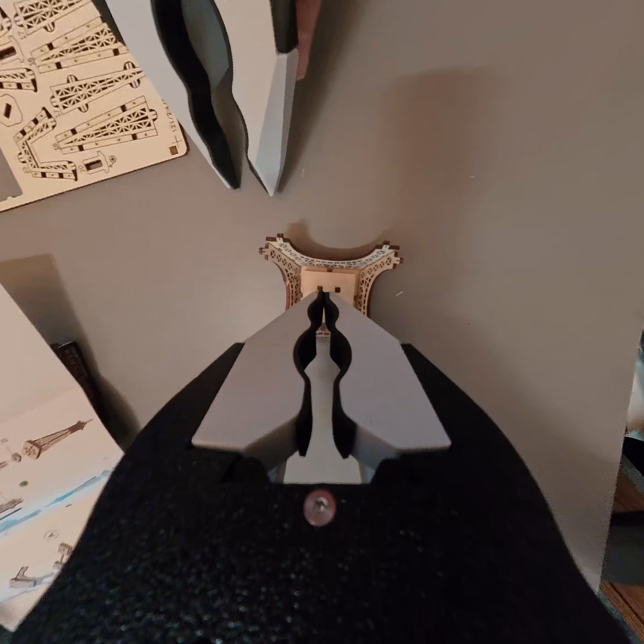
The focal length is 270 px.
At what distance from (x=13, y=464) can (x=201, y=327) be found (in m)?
0.143

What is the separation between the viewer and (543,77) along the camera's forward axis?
143 mm

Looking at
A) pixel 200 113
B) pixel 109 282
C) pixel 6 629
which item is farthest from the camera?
pixel 6 629

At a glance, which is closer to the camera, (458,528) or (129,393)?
(458,528)

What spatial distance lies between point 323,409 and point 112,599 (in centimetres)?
17.2

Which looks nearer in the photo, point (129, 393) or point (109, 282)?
point (109, 282)

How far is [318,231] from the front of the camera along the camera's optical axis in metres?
0.171

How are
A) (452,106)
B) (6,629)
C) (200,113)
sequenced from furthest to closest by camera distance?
(6,629)
(452,106)
(200,113)

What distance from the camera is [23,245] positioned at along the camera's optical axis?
180 mm

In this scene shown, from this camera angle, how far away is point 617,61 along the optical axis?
14.0 cm

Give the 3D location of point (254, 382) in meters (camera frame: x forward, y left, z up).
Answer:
(0.081, 0.020, -0.018)

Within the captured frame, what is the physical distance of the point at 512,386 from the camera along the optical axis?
0.194 metres

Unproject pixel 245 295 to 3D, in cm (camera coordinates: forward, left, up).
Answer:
(18.4, 5.3, 1.8)

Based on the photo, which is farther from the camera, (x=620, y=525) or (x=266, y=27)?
(x=620, y=525)

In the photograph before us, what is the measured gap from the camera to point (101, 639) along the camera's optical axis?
0.036 meters

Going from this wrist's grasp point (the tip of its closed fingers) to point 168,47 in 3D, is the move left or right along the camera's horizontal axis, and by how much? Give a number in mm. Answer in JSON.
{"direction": "left", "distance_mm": 60}

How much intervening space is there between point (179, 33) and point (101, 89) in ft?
0.264

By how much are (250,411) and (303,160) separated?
0.148 meters

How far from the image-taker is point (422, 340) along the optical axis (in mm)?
188

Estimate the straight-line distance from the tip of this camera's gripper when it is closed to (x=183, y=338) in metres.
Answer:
0.111

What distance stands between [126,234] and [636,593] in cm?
109.0

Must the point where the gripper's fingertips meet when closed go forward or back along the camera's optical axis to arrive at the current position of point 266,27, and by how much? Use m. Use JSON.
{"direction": "back", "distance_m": 0.062}

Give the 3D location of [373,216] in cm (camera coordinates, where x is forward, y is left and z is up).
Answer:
(16.7, -3.2, 6.5)

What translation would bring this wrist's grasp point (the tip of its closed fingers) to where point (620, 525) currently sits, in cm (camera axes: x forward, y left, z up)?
(11.7, -29.8, -21.8)

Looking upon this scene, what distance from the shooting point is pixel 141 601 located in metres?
0.040

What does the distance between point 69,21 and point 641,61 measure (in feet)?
0.982

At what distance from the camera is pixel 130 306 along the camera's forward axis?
0.190 meters
